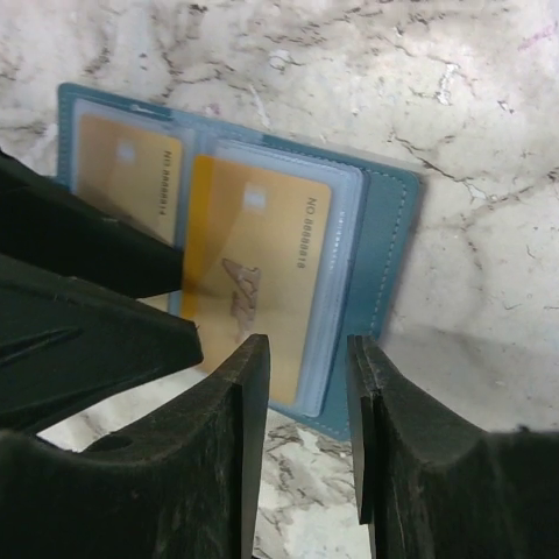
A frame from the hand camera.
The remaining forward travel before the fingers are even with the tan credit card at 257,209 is 5.2 centimeters.
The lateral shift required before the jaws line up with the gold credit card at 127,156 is 7.2 centimeters left.
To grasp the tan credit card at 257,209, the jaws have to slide left.
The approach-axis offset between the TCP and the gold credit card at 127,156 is 8.2 centimeters.
